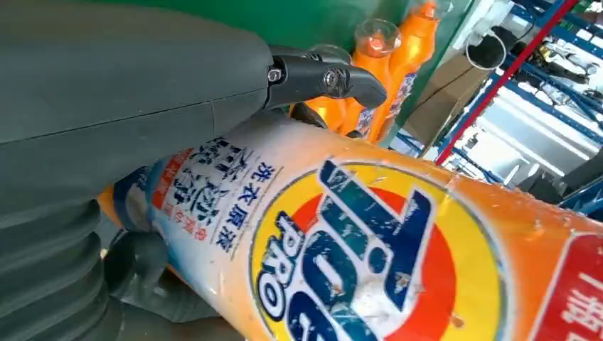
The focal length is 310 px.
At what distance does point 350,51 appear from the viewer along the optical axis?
0.438 metres

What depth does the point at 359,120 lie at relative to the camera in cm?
47.8
